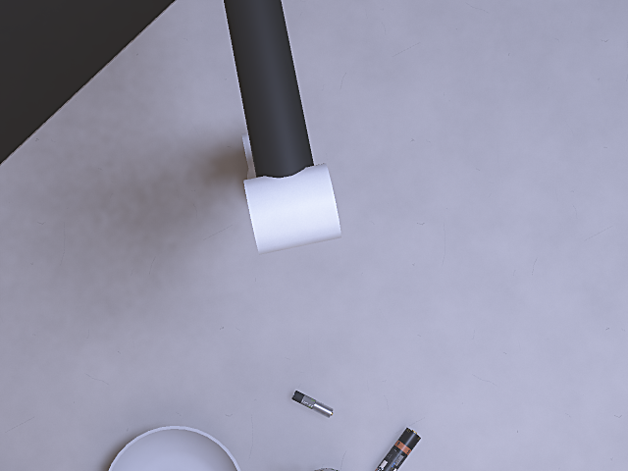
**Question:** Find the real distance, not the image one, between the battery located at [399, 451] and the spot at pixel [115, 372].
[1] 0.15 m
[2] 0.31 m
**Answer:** 2

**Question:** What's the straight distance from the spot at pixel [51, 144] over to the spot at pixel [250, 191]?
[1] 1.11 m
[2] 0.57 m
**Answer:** 2

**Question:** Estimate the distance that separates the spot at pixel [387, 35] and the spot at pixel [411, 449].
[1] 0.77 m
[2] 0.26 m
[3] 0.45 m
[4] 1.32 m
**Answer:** 3

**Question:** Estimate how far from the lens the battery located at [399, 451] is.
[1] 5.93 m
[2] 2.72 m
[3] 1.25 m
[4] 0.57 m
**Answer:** 3

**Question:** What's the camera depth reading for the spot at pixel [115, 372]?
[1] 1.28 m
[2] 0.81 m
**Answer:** 1

